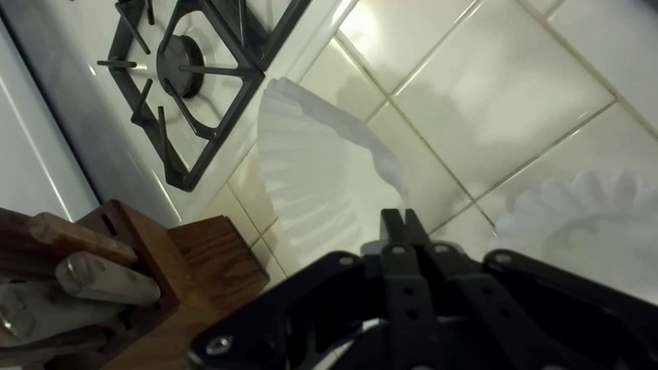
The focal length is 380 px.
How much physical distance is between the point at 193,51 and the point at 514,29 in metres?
0.387

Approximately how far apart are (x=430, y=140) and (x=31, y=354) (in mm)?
308

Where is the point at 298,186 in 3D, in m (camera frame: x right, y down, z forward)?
(-0.020, 0.000, 0.226)

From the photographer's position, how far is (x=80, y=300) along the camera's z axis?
0.224 m

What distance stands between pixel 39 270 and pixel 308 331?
207 millimetres

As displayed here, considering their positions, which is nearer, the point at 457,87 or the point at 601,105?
the point at 601,105

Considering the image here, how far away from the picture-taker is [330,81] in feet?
1.171

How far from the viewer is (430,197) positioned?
0.321 m

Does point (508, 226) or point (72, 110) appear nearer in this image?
point (508, 226)

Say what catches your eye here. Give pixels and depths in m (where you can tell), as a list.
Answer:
- wooden knife block [195,277]
- stove grate [200,72]: 0.468 m

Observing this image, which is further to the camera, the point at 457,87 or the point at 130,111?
the point at 130,111

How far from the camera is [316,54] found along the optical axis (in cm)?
36.8

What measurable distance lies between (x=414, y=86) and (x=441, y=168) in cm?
7.2

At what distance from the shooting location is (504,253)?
123mm

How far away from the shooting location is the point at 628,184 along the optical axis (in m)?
0.239

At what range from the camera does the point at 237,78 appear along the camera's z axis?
0.452 m

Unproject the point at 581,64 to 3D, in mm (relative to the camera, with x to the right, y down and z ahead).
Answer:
(161, -79, 243)

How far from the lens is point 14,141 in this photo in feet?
1.731
